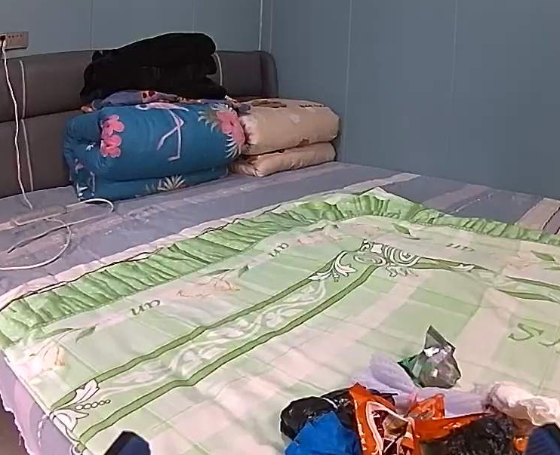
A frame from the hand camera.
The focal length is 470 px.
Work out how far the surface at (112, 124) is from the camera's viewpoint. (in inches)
58.5 in, roughly.
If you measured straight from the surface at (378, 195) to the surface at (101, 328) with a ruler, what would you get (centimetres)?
Best guess: 93.0 cm.
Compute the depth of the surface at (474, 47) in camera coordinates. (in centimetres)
Depth: 179.8 cm.
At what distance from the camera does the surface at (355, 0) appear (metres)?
Approximately 2.190 m.
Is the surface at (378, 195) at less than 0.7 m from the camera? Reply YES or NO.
NO
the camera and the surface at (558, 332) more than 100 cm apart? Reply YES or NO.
NO
